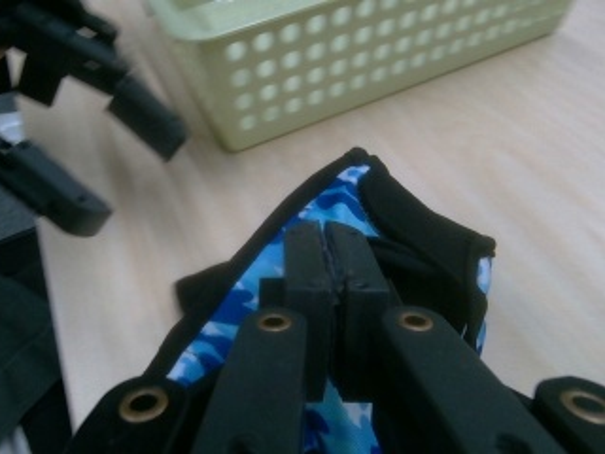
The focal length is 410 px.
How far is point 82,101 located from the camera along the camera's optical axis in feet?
0.97

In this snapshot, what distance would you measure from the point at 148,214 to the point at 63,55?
0.298 feet

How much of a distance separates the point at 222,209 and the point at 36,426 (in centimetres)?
17.4

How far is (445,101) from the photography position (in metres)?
0.28

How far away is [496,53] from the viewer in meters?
0.30

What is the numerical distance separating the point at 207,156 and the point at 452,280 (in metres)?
0.17

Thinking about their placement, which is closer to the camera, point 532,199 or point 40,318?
point 532,199

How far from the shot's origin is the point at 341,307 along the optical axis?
3.07 inches

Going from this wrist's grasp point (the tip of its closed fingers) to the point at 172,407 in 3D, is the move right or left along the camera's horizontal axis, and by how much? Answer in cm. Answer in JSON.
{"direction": "left", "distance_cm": 2.0}

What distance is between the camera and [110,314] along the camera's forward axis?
198 millimetres

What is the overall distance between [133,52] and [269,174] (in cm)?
18.2

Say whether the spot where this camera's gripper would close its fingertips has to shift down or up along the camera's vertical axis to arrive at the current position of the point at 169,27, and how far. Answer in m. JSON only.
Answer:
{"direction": "up", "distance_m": 0.102}

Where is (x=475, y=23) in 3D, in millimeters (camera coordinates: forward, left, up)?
(267, -110, 130)

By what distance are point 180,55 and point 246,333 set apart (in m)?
0.25

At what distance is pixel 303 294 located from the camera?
0.243 ft

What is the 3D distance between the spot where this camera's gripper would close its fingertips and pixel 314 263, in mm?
30

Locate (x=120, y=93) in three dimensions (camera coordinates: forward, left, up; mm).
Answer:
(191, 87, 64)

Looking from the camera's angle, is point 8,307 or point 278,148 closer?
point 278,148

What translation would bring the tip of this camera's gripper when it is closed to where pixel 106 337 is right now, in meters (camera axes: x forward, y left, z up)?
(0.078, 0.096, -0.046)

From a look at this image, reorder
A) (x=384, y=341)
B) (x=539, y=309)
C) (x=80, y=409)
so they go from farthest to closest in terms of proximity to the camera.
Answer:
1. (x=539, y=309)
2. (x=80, y=409)
3. (x=384, y=341)

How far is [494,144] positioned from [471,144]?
0.043ft

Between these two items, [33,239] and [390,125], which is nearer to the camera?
[390,125]

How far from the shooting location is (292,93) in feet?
0.79

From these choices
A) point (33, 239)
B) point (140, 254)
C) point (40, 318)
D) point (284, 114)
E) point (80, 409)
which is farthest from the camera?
point (33, 239)

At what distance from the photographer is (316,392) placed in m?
0.08

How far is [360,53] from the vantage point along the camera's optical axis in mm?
241

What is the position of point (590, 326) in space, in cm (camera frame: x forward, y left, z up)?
(18.8, -12.8, -4.4)
